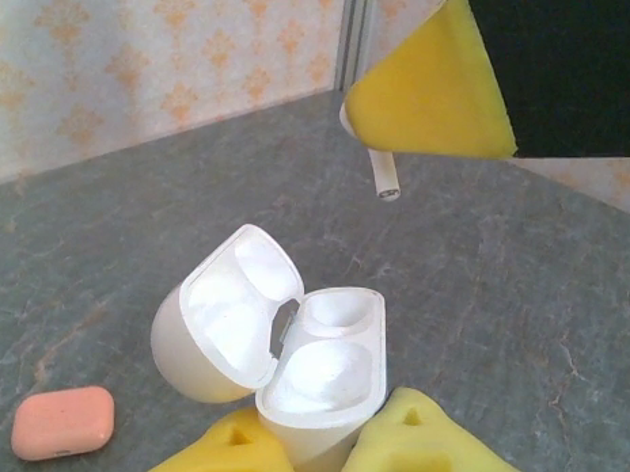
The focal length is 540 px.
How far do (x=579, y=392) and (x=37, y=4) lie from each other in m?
0.63

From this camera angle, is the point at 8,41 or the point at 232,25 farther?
the point at 232,25

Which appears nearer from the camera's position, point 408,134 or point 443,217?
point 408,134

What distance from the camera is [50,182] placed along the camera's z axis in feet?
1.96

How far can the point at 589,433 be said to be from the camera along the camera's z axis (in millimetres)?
396

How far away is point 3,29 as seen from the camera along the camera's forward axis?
53.1 centimetres

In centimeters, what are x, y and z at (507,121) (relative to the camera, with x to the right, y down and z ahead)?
(3.9, -2.3, 10.8)

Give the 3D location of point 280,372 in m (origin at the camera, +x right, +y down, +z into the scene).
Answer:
(-0.006, 0.023, 0.091)

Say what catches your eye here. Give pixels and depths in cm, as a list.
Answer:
- case [318,376]: 9.2 cm
- table [594,315]: 50.9 cm

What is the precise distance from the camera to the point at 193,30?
2.285ft

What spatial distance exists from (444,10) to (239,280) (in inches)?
2.60

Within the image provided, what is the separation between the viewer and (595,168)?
2.437 feet

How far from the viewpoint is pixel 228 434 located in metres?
0.08

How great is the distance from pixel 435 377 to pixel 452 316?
0.08 meters

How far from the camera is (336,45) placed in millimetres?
923

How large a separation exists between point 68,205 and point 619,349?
55.7 cm

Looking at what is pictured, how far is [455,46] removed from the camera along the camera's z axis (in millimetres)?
106

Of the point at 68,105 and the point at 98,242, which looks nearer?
the point at 98,242
